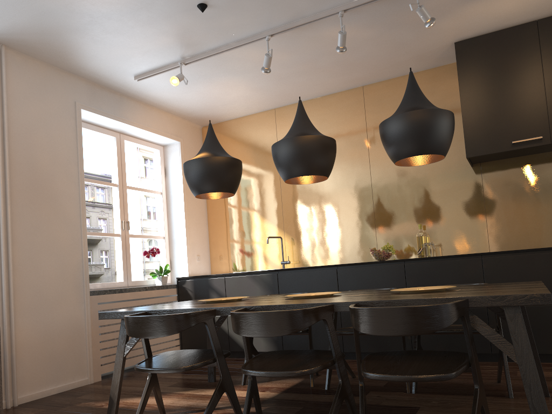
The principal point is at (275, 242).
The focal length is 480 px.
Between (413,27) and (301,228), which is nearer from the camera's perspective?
(413,27)

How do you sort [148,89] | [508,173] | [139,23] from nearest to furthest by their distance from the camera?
1. [139,23]
2. [508,173]
3. [148,89]

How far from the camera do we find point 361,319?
1.96 meters

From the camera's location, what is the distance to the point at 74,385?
13.3 ft

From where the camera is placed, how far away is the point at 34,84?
3.99 meters

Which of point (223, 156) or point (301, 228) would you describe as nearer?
point (223, 156)

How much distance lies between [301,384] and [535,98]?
3.01 meters

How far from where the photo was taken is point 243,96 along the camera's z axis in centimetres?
517

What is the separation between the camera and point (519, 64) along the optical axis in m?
4.01

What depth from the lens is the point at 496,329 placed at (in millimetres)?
2902

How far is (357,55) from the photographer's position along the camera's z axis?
4395 millimetres

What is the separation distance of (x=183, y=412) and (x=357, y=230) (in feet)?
9.24

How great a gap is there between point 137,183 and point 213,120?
1737cm

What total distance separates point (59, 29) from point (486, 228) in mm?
4029

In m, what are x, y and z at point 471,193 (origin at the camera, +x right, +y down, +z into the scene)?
(1.89, -0.47, 4.60)

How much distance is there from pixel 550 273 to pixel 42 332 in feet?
13.2

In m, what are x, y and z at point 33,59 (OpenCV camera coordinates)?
(-2.03, -1.54, 4.00)

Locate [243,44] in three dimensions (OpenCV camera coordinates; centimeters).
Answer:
(-27, -166, 398)

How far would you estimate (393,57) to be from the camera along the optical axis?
449 centimetres

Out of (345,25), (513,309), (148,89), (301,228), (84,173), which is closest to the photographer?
(513,309)

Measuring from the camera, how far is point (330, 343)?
227 cm

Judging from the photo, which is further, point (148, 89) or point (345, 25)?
point (148, 89)

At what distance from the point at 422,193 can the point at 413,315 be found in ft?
10.5
